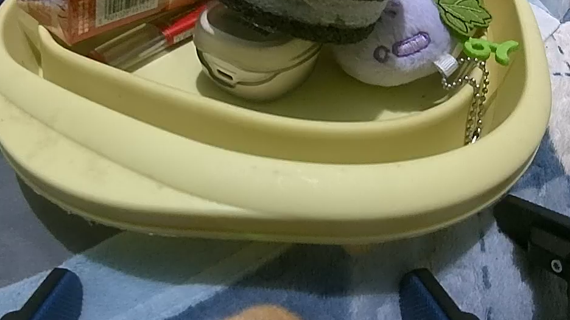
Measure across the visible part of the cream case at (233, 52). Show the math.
Physical size ≈ 4.2 cm
Edge pixels: (192, 35), (303, 81)
Size in the image = √((303 - 192)² + (81 - 35)²) = 120 px
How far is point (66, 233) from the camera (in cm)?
11.7
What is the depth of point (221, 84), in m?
0.131
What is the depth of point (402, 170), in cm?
7.8
